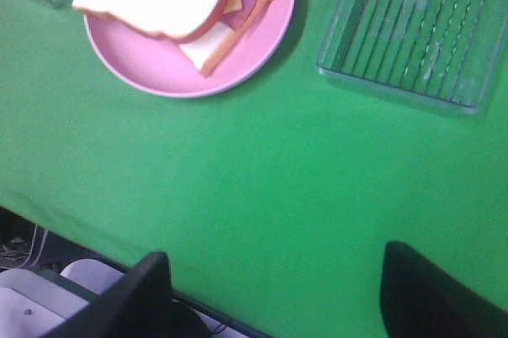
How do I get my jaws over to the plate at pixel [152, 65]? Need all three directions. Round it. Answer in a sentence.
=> Your fingertips get to the plate at pixel [152, 65] if you move the hand 11 cm left, 2 cm up and 32 cm forward.
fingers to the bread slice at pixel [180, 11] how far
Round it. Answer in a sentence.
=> The gap from the gripper tips to the bread slice at pixel [180, 11] is around 31 cm.
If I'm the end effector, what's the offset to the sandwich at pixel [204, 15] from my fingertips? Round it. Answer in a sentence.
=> The end effector reaches the sandwich at pixel [204, 15] with its fingertips after moving 5 cm left, 7 cm up and 29 cm forward.
